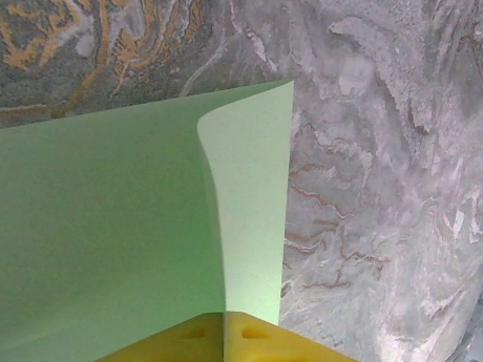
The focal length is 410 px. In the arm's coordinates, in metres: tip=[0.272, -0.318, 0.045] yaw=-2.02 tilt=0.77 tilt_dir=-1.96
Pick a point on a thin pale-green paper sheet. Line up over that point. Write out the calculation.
Thin pale-green paper sheet: pixel (101, 228)
Going straight down, the gripper lands at: (150, 282)
Error right in the picture ≈ -0.011 m
Error up in the picture ≈ 0.021 m
Picture right, in the arm's axes = (cos(yaw), sin(yaw)) = (cos(-2.02), sin(-2.02)) = (-0.434, -0.901)
Picture up, in the arm's axes = (-sin(yaw), cos(yaw)) = (0.901, -0.434)
Move = error right * picture right + error up * picture up = -0.011 * (-0.434, -0.901) + 0.021 * (0.901, -0.434) = (0.024, 0.001) m
Goal = tip + move = (0.272, -0.318) + (0.024, 0.001) = (0.296, -0.317) m
Distance to move = sqrt(0.024^2 + 0.001^2) = 0.024 m
Lined up before the move (within 0.02 m)? 0.024 >= 0.02, so no
